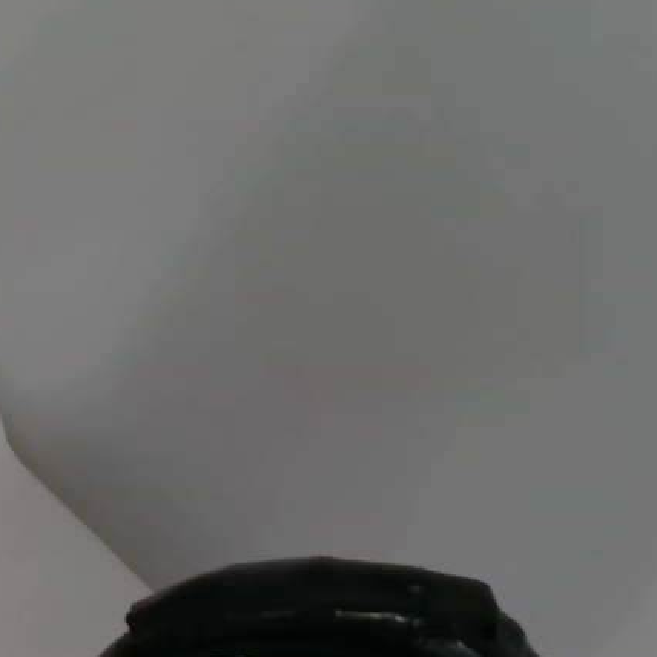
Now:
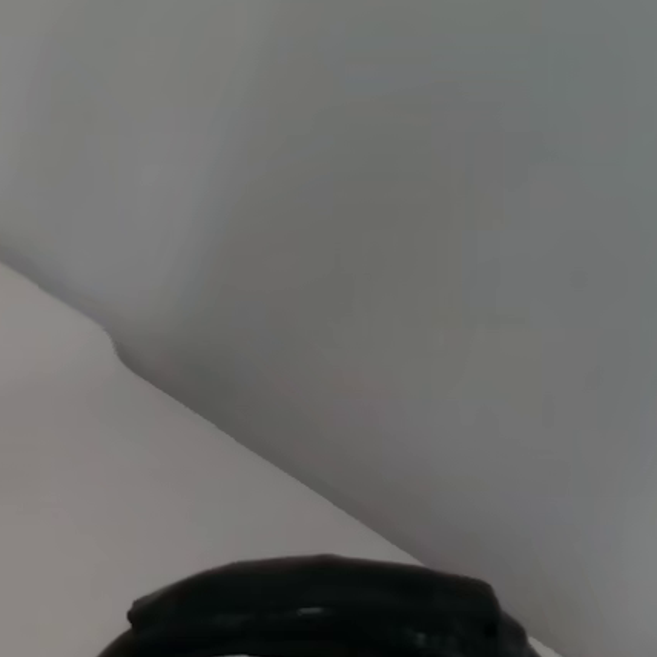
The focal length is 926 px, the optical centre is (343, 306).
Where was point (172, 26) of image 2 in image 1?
[169, 112]
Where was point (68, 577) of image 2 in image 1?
out of view
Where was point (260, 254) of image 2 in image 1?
[207, 375]
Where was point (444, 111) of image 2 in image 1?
[451, 291]
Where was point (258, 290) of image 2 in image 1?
[194, 413]
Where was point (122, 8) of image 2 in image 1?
[114, 74]
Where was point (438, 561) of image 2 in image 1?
out of view
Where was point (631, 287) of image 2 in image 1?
[605, 524]
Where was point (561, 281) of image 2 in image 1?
[534, 497]
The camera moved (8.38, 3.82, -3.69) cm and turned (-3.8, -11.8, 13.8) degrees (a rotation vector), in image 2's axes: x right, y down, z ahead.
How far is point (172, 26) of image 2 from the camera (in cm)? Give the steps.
Match in image 1: (169, 112)
Lens distortion: small
With the camera's turn undone = (169, 112) rotated by (3.8, 11.8, -13.8) degrees = (311, 77)
Parallax in x = 311 - 172 = 139 px
Pixels from centre = 311 - 343 = -32 px
Depth = (focal length * move right - pixels from centre * move ahead) / parallax = (926 * 8.38 - (-32) * (-3.69)) / 139 = (7759.88 - 118.08) / 139 = 7641.8 / 139 = 55.0 cm
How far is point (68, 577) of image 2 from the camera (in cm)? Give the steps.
Match in image 1: out of view, so can't triangulate
Depth by eye ~ 37.7 cm
